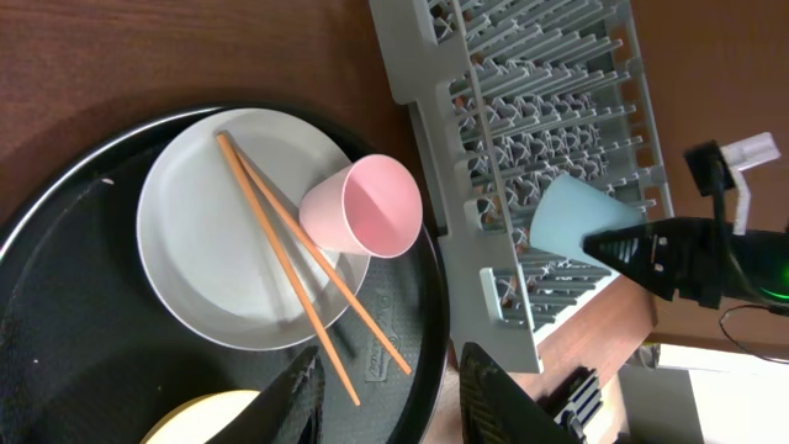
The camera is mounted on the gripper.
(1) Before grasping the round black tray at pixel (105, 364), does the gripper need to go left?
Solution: Yep
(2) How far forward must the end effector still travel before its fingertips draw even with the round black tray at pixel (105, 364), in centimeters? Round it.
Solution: 12 cm or so.
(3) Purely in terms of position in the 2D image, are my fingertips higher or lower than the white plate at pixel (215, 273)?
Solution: In the 2D image, the fingertips appear lower than the white plate at pixel (215, 273).
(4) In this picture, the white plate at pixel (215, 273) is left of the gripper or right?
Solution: Should be left.
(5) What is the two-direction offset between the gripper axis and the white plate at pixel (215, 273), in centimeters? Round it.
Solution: Aligning the claw with the white plate at pixel (215, 273) in the gripper's own frame takes 13 cm to the left and 9 cm down.
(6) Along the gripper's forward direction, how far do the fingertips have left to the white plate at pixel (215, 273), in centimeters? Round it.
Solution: The white plate at pixel (215, 273): 18 cm.
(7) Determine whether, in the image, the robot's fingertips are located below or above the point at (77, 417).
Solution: In the image, the robot's fingertips are above the point at (77, 417).
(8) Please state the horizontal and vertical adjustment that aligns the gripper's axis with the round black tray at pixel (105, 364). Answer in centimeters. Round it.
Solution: Move 18 cm to the left and 12 cm down.
